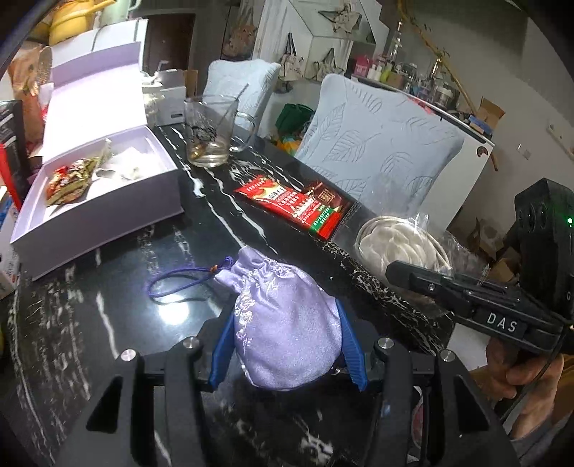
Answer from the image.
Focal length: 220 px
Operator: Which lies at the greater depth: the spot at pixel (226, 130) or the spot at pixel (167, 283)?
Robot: The spot at pixel (226, 130).
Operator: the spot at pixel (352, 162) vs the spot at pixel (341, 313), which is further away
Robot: The spot at pixel (352, 162).
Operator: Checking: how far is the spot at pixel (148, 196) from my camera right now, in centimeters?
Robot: About 19.4 cm.
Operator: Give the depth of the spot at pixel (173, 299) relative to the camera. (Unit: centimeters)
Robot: About 16.3 cm.
